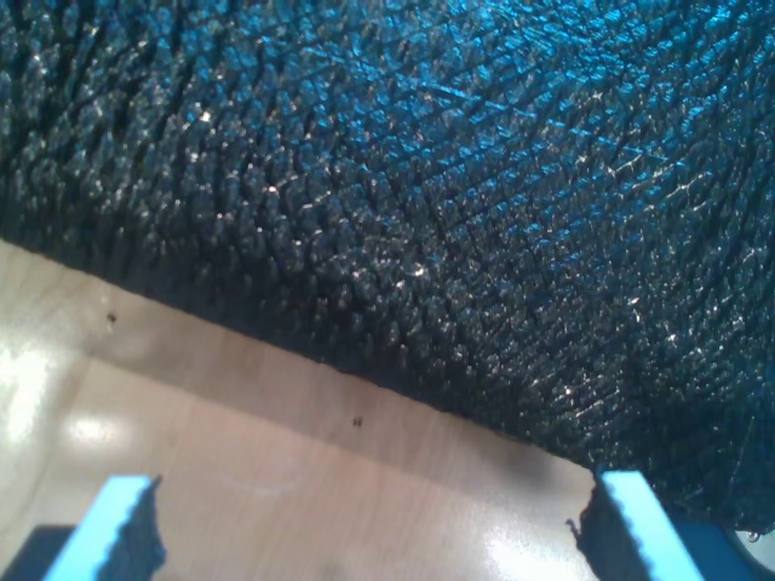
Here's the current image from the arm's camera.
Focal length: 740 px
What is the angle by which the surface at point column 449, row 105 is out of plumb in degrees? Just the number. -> 85
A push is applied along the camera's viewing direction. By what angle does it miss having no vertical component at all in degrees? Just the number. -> 72
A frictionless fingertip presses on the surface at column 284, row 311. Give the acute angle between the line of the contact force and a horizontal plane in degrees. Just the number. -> 71
